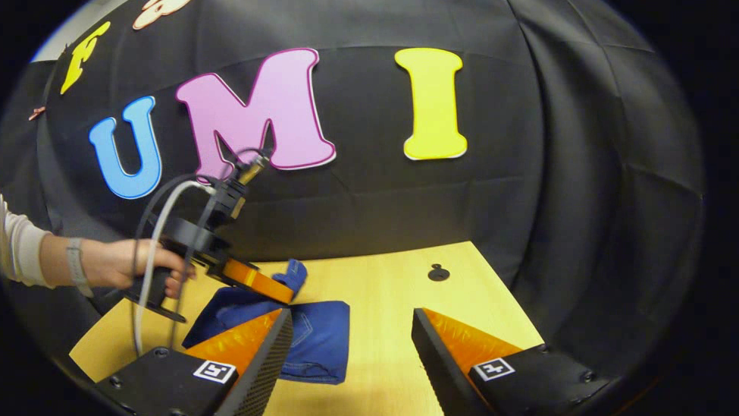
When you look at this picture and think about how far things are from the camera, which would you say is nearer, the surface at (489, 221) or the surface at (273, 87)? surface at (273, 87)
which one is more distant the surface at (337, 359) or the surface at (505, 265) surface at (505, 265)
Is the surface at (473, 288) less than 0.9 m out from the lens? Yes
